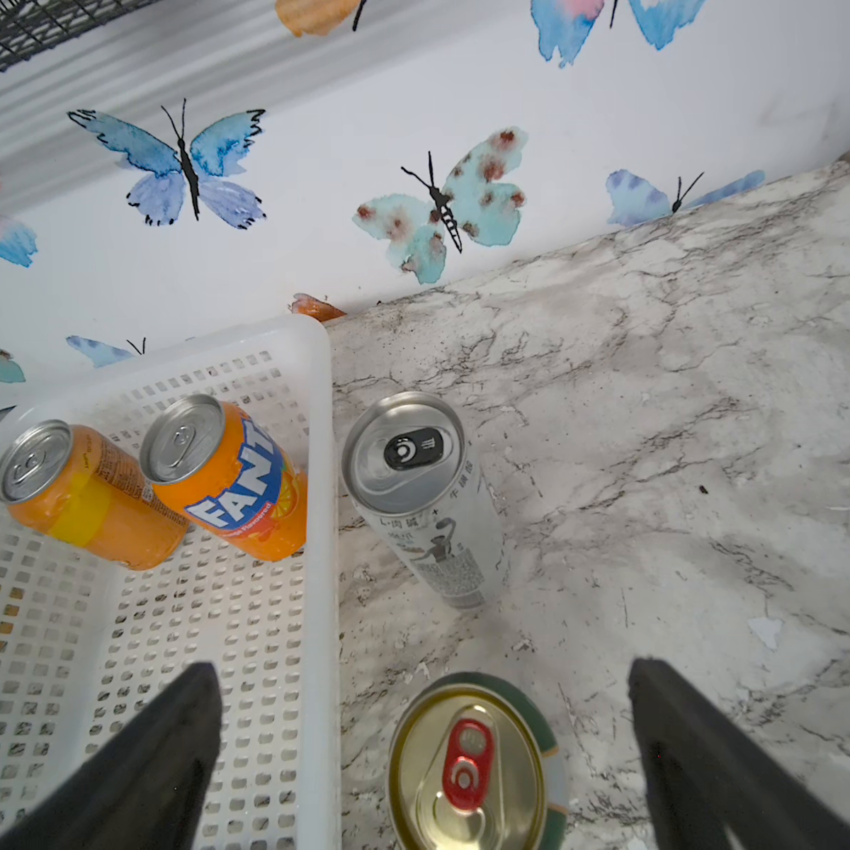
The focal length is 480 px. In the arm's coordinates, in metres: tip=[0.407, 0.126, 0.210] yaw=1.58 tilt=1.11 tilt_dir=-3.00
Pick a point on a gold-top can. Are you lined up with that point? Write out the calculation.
Gold-top can: pixel (478, 768)
Where the gripper would land, going straight down: (483, 735)
Offset right in the image ≈ -0.003 m
Offset up in the image ≈ -0.008 m
Image right, in the arm's axes = (cos(yaw), sin(yaw)) = (cos(1.58), sin(1.58)) = (-0.009, 1.000)
Image up, in the arm's axes = (-sin(yaw), cos(yaw)) = (-1.000, -0.009)
Move = offset right × image right + offset up × image up = -0.003 × (-0.009, 1.000) + (-0.008) × (-1.000, -0.009) = (0.008, -0.003) m
Goal = tip + move = (0.407, 0.126) + (0.008, -0.003) = (0.415, 0.123) m
Distance to move = √(0.008² + (-0.003)²) = 0.009 m
Lined up (within 0.02 m)? 0.009 < 0.02, so yes
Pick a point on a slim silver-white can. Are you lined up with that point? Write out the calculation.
Slim silver-white can: pixel (412, 470)
Where the gripper would land, going straight down: (483, 735)
Offset right in the image ≈ -0.017 m
Offset up in the image ≈ 0.082 m
Image right, in the arm's axes = (cos(yaw), sin(yaw)) = (cos(1.58), sin(1.58)) = (-0.009, 1.000)
Image up, in the arm's axes = (-sin(yaw), cos(yaw)) = (-1.000, -0.009)
Move = offset right × image right + offset up × image up = -0.017 × (-0.009, 1.000) + 0.082 × (-1.000, -0.009) = (-0.082, -0.018) m
Goal = tip + move = (0.407, 0.126) + (-0.082, -0.018) = (0.325, 0.108) m
Distance to move = √((-0.082)² + (-0.018)²) = 0.084 m
Lined up (within 0.02 m)? 0.084 ≥ 0.02, so no
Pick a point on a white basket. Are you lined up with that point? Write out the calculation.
White basket: pixel (39, 642)
Where the gripper would land, going straight down: (483, 735)
Offset right in the image ≈ -0.302 m
Offset up in the image ≈ 0.060 m
Image right, in the arm's axes = (cos(yaw), sin(yaw)) = (cos(1.58), sin(1.58)) = (-0.009, 1.000)
Image up, in the arm's axes = (-sin(yaw), cos(yaw)) = (-1.000, -0.009)
Move = offset right × image right + offset up × image up = -0.302 × (-0.009, 1.000) + 0.060 × (-1.000, -0.009) = (-0.057, -0.303) m
Goal = tip + move = (0.407, 0.126) + (-0.057, -0.303) = (0.350, -0.177) m
Distance to move = √((-0.057)² + (-0.303)²) = 0.308 m
Lined up (within 0.02 m)? 0.308 ≥ 0.02, so no
